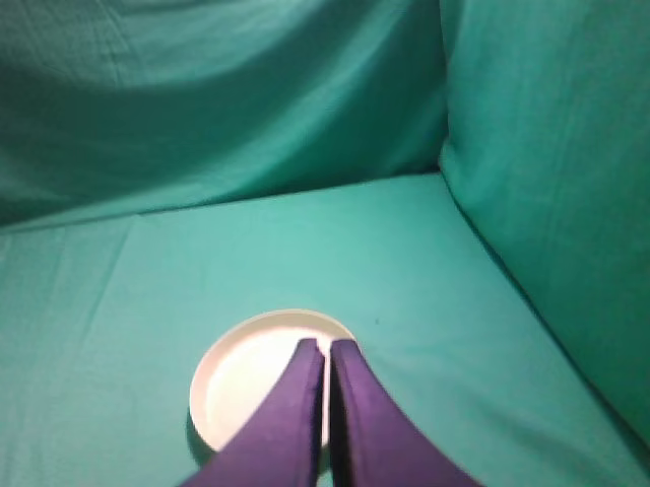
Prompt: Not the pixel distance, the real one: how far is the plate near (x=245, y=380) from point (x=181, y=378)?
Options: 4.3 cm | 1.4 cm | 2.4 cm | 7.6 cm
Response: 7.6 cm

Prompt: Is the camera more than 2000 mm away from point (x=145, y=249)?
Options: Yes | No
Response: No

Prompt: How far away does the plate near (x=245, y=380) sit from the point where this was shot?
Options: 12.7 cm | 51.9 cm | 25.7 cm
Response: 51.9 cm

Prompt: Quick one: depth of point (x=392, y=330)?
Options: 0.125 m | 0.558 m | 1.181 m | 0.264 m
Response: 0.558 m

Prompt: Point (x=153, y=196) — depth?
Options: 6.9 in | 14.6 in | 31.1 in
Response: 31.1 in

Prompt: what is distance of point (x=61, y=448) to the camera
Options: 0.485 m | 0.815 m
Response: 0.485 m

